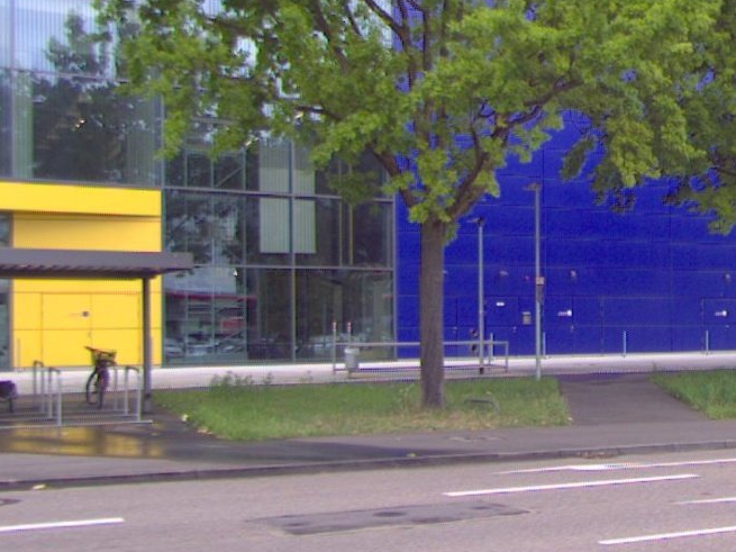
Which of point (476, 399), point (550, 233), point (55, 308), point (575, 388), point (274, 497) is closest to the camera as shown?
point (274, 497)

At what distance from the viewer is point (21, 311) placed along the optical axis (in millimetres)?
34384

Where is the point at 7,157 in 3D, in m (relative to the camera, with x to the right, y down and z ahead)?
(-9.70, -3.10, 33.58)

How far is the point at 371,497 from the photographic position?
10.4 meters

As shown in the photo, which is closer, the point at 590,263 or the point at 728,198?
the point at 728,198

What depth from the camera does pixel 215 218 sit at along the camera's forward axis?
174ft

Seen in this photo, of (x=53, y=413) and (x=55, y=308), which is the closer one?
(x=53, y=413)

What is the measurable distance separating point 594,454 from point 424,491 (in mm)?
4066

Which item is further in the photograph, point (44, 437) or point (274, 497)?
point (274, 497)

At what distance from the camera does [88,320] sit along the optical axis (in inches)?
1361

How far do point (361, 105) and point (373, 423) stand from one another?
482cm

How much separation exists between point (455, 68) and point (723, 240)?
28872mm

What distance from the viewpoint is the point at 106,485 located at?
4.95 m

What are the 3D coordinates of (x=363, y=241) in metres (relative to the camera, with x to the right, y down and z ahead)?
(-0.06, -1.51, 50.84)

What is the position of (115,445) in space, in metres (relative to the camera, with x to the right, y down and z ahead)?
(-1.03, 0.69, 4.97)

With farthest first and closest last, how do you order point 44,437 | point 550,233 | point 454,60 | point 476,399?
point 550,233
point 476,399
point 454,60
point 44,437

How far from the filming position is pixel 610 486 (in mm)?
10569

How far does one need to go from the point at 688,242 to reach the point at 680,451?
1171 inches

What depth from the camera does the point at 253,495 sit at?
10.9m

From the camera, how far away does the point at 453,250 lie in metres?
38.5

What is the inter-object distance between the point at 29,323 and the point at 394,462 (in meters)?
22.8

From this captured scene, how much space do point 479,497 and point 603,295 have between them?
31721 mm

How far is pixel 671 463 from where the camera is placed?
12.5 meters
